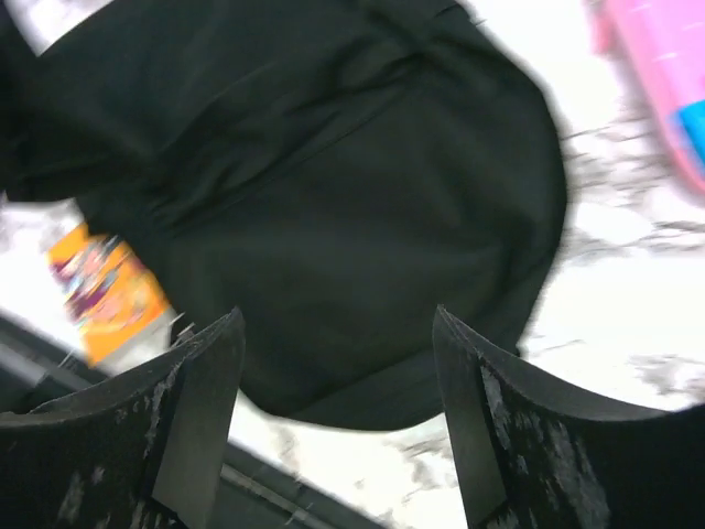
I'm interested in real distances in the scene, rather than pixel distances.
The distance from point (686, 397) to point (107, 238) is 0.500 m.
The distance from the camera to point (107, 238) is 0.406 m.
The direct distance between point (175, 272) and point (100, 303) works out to 0.129 m.
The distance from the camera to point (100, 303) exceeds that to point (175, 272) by 0.074 m.
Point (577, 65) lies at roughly 0.343 m from the camera.
